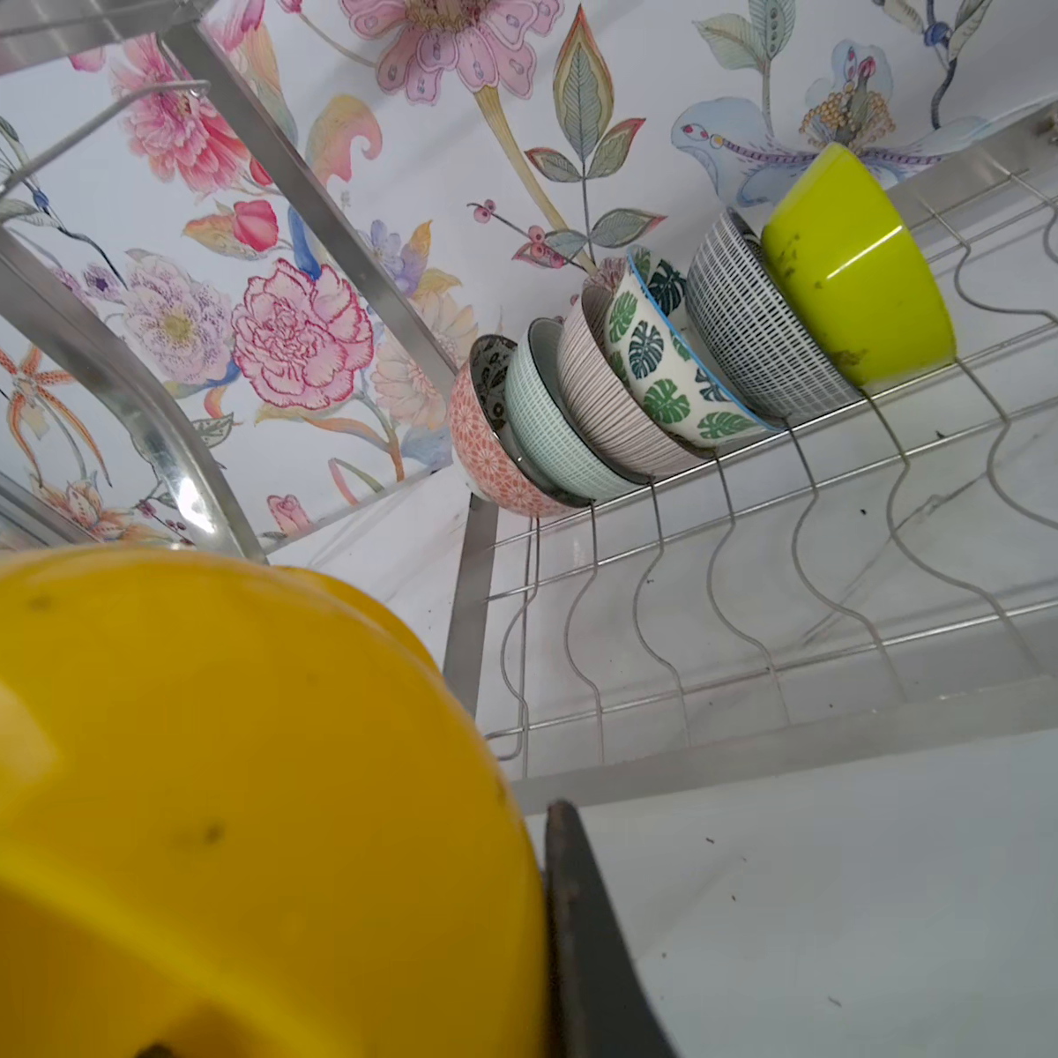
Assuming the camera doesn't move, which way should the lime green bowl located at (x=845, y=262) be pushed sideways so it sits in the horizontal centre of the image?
left
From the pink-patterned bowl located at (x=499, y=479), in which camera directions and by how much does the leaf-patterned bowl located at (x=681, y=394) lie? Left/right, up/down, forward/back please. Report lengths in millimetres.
right: 88 millimetres; up: 36 millimetres; back: 44 millimetres
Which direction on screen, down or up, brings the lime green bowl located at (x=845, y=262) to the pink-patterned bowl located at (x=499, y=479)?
down
